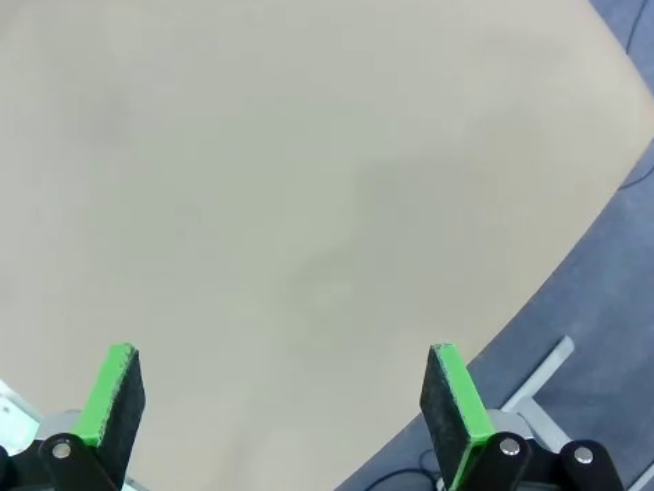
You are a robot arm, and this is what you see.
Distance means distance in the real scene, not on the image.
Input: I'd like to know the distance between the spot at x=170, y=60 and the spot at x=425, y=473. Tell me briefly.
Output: It comes to 157.1 cm.
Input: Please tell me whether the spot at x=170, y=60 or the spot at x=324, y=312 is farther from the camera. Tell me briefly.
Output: The spot at x=324, y=312 is further.
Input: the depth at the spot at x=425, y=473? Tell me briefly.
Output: Estimated at 155.0 cm.
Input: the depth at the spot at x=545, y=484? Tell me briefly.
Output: 9.1 cm from the camera.
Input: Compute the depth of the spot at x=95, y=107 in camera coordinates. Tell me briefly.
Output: Close to 33.7 cm.
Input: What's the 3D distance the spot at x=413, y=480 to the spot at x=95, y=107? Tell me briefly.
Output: About 157.0 cm, straight-line.
